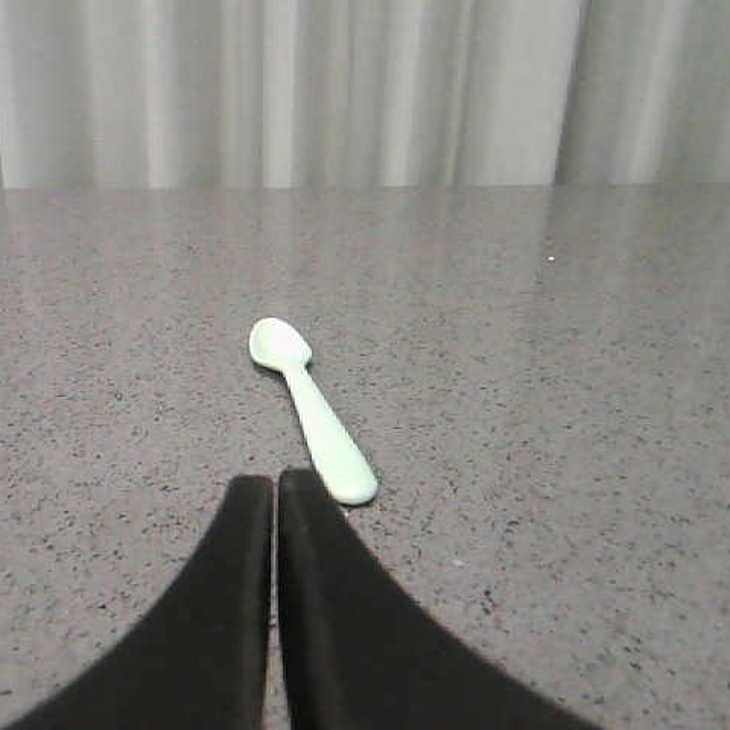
would 100 mm of forward travel leave the gripper short of the spoon Answer: yep
Could you work out how far sideways the hand must move to line up with the spoon? Answer: right 9 mm
